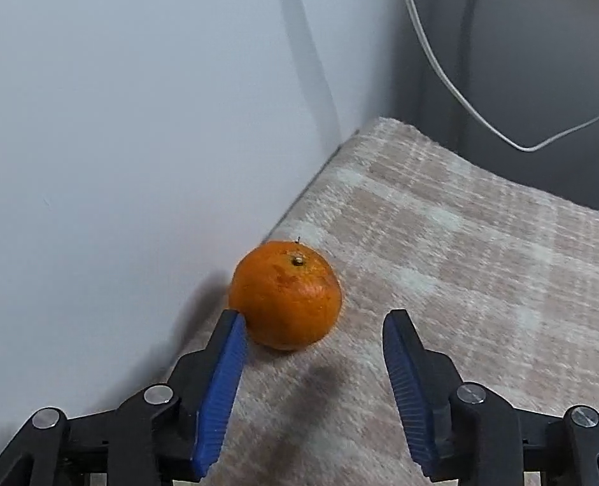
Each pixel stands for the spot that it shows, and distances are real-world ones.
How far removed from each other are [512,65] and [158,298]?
0.323 metres

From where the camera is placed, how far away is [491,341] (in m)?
0.133

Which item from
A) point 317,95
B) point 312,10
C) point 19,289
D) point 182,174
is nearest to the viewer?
point 19,289

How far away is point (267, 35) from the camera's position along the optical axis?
4.54 inches

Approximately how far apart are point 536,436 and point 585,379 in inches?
3.23

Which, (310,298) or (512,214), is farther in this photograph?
(512,214)

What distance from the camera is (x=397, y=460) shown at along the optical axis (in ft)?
0.359

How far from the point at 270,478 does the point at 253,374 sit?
37mm

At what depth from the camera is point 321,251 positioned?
0.163 m

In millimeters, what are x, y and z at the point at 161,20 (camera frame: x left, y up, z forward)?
(33, 51, 77)

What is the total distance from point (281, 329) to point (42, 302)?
0.073 m

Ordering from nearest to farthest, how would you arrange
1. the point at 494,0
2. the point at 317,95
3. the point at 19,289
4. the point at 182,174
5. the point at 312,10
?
the point at 19,289, the point at 182,174, the point at 312,10, the point at 317,95, the point at 494,0

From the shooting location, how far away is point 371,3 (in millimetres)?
173

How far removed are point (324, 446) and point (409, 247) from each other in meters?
0.090

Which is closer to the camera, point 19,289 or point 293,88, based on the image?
point 19,289

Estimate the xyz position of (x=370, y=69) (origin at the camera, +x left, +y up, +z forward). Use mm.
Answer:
(-41, 100, 208)

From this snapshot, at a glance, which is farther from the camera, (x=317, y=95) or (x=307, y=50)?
(x=317, y=95)

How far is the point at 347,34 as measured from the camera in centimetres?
16.6

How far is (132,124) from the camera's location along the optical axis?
84mm

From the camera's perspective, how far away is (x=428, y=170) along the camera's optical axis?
0.627 feet

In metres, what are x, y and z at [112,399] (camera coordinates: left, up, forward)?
(0.061, -0.051, 0.110)

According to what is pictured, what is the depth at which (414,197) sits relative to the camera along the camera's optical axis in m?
0.180

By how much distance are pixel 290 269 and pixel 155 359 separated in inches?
2.26
